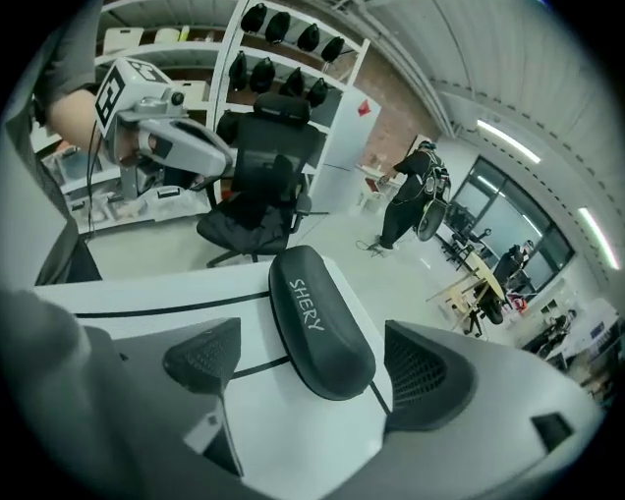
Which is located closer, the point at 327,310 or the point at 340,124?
the point at 327,310

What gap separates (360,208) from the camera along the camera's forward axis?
2388 millimetres

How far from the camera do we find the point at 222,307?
0.469 ft

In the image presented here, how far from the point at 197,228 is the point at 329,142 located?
133.1 centimetres

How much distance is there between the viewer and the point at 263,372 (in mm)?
113

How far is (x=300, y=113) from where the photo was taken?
69.9cm

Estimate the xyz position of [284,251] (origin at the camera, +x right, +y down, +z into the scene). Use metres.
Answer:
(-0.031, 0.002, 0.161)

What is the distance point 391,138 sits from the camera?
2.208 meters

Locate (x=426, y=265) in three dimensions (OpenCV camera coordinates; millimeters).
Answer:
(1869, 257, 2069)

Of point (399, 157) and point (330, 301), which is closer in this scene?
point (330, 301)

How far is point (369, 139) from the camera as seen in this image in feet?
6.784

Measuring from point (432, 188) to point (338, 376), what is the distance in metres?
1.736

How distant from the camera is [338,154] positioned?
1.425 metres

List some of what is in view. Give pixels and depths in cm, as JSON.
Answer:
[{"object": "case", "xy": [317, 318], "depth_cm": 11.2}]

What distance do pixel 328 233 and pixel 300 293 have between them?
1.686 meters

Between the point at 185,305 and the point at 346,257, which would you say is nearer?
the point at 185,305

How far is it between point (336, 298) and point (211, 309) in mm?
134

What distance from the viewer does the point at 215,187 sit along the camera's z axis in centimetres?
106.2
